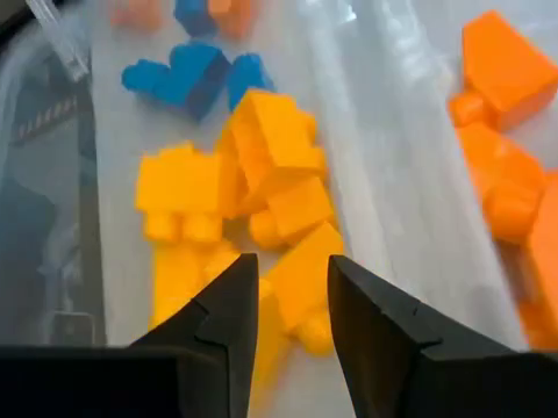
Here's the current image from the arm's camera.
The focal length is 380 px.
Input: Which one is deeper in the image, the spot at <407, 216> or the spot at <374, 384>?
Output: The spot at <407, 216>.
Input: closest to cam between the spot at <434, 127> and the spot at <319, 239>?
Output: The spot at <319, 239>.
Input: Which is closer: the spot at <502, 202>, the spot at <377, 321>?
Output: The spot at <377, 321>.
Input: What's the z-distance of the spot at <159, 258> from the camera? [millimetres] No need to be exact.
Output: 244 millimetres.
Input: What's the length of the vector from the spot at <374, 384> to the spot at <502, 202>? [millimetres] No need to be exact.
Output: 155 millimetres.
